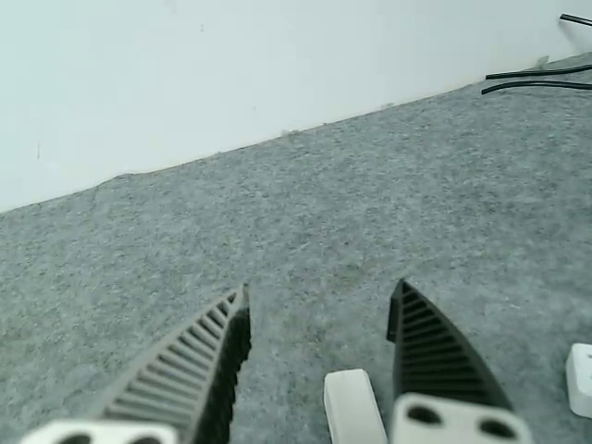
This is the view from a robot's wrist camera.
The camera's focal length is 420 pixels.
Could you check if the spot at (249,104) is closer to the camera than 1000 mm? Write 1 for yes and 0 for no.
1
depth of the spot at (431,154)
384 mm
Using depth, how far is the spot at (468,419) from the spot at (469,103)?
438 mm
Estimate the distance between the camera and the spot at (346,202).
349 mm
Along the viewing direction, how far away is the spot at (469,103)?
449 mm
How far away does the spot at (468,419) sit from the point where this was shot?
74 mm
